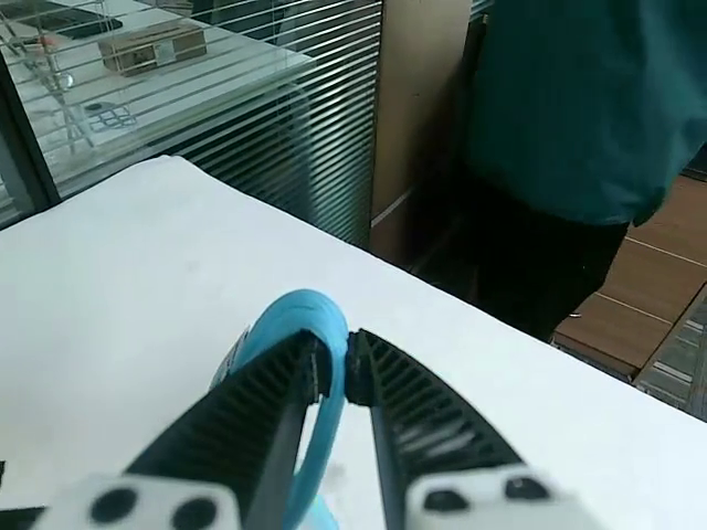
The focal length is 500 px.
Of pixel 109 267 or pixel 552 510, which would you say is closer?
pixel 552 510

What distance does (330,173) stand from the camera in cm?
111.7

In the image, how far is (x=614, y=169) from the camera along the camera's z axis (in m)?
0.75

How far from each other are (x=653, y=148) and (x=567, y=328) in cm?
84.9

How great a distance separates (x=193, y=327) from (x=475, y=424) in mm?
458

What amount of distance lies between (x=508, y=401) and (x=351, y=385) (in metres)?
0.39

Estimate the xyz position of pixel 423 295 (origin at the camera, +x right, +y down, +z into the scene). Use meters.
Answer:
(0.086, 0.043, 0.571)

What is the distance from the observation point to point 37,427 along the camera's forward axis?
0.42m

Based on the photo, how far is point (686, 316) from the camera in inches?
48.31

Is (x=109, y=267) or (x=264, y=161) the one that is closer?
(x=109, y=267)

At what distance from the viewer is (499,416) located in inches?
18.30

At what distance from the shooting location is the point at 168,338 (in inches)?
19.79

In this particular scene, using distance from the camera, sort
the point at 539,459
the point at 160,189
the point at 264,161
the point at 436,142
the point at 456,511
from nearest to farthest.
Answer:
the point at 456,511 → the point at 539,459 → the point at 160,189 → the point at 264,161 → the point at 436,142

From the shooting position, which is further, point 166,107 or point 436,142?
point 436,142

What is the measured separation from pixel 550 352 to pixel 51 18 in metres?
0.66

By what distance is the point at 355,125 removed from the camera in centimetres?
110.3

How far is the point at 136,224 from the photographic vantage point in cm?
60.0

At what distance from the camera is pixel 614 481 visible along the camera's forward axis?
42.2 cm

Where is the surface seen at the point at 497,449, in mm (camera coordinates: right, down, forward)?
(27, 35, 90)

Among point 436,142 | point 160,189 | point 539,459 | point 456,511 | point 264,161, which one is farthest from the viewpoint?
point 436,142

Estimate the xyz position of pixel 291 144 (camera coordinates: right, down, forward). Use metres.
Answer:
(-0.112, -0.223, 0.978)

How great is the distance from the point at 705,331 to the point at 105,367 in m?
1.67

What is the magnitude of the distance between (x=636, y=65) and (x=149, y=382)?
2.293 ft
